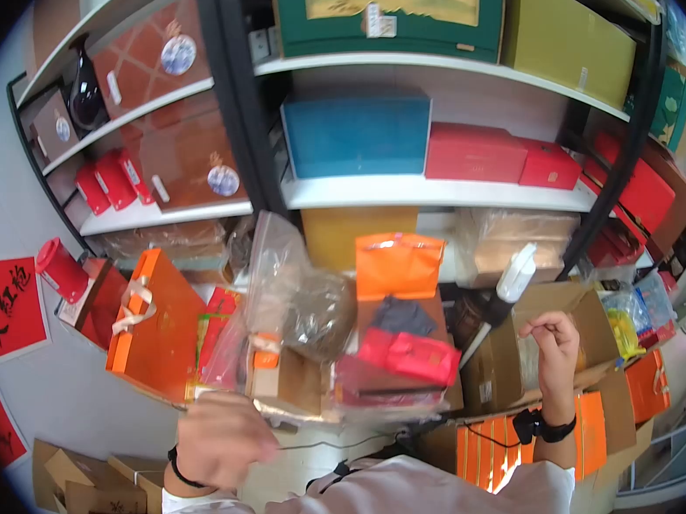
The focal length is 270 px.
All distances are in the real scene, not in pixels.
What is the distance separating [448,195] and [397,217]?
158 millimetres

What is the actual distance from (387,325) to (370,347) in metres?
0.07

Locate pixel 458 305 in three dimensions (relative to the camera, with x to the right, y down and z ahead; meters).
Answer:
(0.570, 0.240, 1.226)

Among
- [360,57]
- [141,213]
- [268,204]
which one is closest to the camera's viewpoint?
[360,57]

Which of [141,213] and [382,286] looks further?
[141,213]

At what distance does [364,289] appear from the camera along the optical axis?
0.63 metres

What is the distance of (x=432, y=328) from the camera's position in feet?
1.90

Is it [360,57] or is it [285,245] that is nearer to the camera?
[360,57]

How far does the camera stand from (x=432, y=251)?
0.57 m

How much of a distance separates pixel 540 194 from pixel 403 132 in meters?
0.44

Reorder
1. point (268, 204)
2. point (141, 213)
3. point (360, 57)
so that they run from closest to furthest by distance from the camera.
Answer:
point (360, 57) < point (268, 204) < point (141, 213)

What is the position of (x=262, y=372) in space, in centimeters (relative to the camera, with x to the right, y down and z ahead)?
(-19.6, 27.8, 58.3)

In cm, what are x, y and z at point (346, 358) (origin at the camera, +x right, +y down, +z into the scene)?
(0.8, 26.1, 65.6)

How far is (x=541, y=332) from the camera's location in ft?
0.82

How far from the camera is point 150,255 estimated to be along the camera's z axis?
65.0 centimetres

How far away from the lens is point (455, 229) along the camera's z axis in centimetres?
90.5

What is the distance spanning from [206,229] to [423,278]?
661mm

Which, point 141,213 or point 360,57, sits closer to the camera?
point 360,57

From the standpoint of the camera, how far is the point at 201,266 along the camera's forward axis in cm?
90.7

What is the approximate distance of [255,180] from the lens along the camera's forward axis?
21.71 inches

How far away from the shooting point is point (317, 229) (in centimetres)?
80.2

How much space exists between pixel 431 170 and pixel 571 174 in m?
0.48

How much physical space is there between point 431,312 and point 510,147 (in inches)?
19.32
